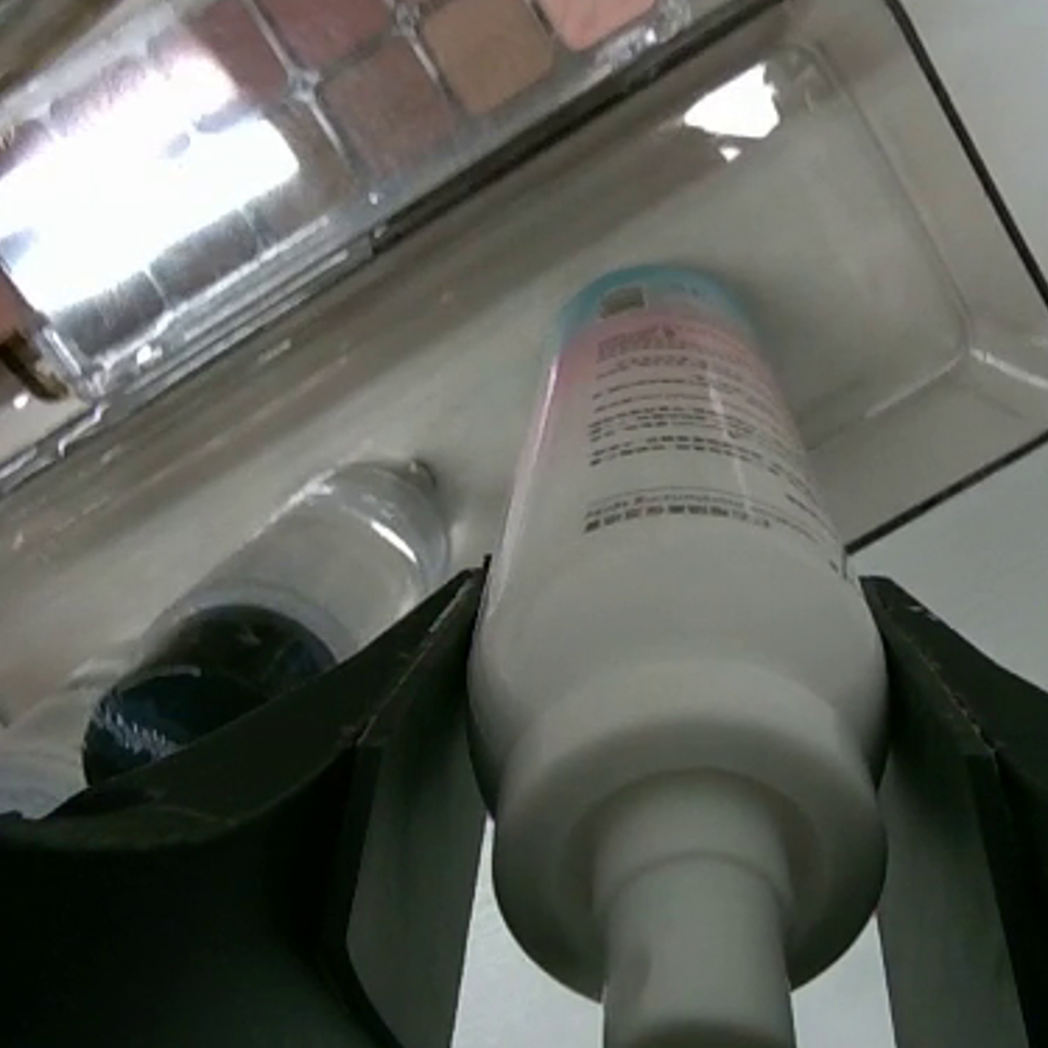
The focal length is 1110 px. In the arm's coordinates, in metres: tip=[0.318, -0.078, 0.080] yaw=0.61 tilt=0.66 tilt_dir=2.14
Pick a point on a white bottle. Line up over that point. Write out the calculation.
White bottle: pixel (677, 674)
Spot straight below the gripper: (672, 599)
Offset right in the image ≈ 0.000 m
Offset up in the image ≈ 0.010 m (measured parallel to the ground, though from here the point appears below the landing spot)
Image right, in the arm's axes = (cos(yaw), sin(yaw)) = (cos(0.61), sin(0.61)) = (0.820, 0.573)
Image up, in the arm's axes = (-sin(yaw), cos(yaw)) = (-0.573, 0.820)
Move = offset right * image right + offset up * image up = 0.000 * (0.820, 0.573) + 0.010 * (-0.573, 0.820) = (-0.006, 0.008) m
Target = tip + move = (0.318, -0.078) + (-0.006, 0.008) = (0.312, -0.070) m
Length of the move = sqrt((-0.006)^2 + 0.008^2) = 0.010 m
Already lined up (within 0.02 m)? 0.010 < 0.02, so yes
